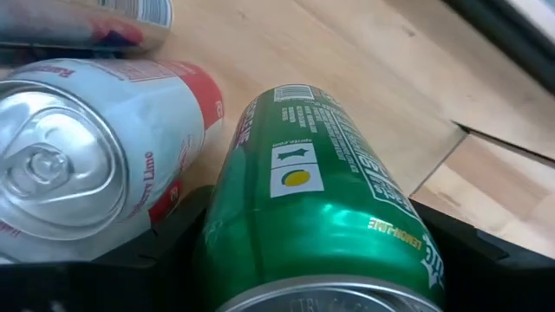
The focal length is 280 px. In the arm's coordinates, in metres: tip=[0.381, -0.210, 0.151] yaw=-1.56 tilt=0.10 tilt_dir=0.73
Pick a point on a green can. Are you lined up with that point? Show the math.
Green can: pixel (316, 245)
Where the gripper would land: (310, 203)
Gap right in the image ~ -0.001 m
Gap up in the image ~ 0.014 m (measured parallel to the ground, though from here the point appears below the landing spot)
Image right, in the arm's axes = (cos(yaw), sin(yaw)) = (cos(-1.56), sin(-1.56)) = (0.011, -1.000)
Image up, in the arm's axes = (-sin(yaw), cos(yaw)) = (1.000, 0.011)
Move = gap right * image right + gap up * image up = -0.001 * (0.011, -1.000) + 0.014 * (1.000, 0.011) = (0.014, 0.001) m
New position = tip + move = (0.381, -0.210) + (0.014, 0.001) = (0.395, -0.209) m
Length of the move = sqrt(0.014**2 + 0.001**2) = 0.014 m
Lined up (within 0.02 m)? 0.014 < 0.02, so yes
